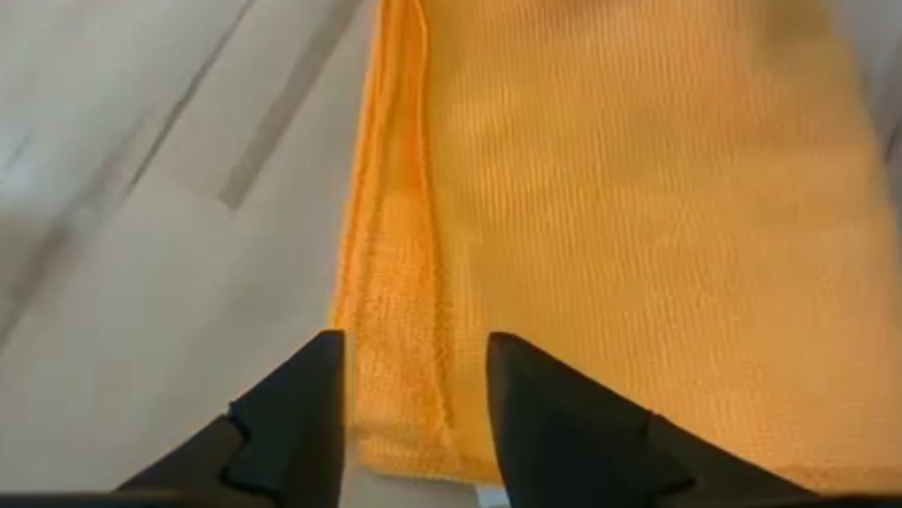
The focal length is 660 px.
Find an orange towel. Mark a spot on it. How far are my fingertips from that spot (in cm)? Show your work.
Where the fingertips would meet: pixel (418, 360), depth ≈ 11.0 cm
Orange towel: pixel (619, 205), depth ≈ 19.6 cm
Ahead = object depth - fingertip depth = 19.6 - 11.0 = 8.6 cm
Right of the fingertips ≈ 6.9 cm
Down from the fingertips ≈ -3.1 cm
Total distance = sqrt(ahead^2 + right^2 + down^2) = sqrt(8.6^2 + 6.9^2 + (-3.1)^2) = 11.5 cm
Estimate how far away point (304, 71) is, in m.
0.245
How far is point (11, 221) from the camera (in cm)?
24.6
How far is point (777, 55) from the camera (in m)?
0.195
